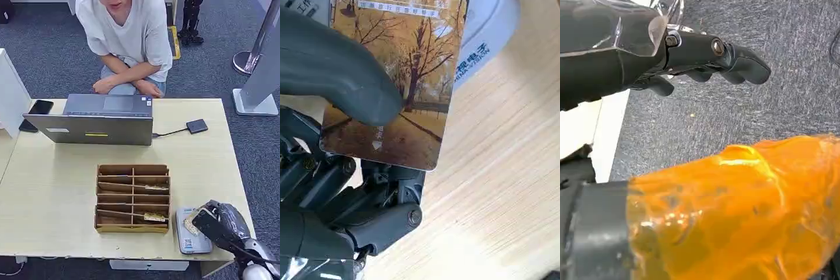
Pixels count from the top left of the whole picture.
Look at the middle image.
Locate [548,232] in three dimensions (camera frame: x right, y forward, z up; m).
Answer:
(0.132, 0.308, -0.096)

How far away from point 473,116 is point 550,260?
0.801 feet

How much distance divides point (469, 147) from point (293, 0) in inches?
5.60

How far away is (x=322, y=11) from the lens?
0.124m

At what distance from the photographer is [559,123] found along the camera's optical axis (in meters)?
0.223

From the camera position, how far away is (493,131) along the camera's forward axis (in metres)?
0.209

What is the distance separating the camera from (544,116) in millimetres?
216

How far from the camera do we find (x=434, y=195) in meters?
0.228

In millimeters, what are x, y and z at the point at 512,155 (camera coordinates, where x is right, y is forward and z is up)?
(70, 229, -12)

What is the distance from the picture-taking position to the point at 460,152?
21.1cm

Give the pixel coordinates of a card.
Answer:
(398,73)

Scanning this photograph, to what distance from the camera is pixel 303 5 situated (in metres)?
0.121

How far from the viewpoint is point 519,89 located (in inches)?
7.75

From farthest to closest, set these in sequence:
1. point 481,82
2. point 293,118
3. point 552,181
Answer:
point 552,181 → point 481,82 → point 293,118

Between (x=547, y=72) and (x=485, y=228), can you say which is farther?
(x=485, y=228)

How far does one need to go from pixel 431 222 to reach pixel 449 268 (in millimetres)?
87

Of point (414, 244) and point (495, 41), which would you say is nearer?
point (495, 41)
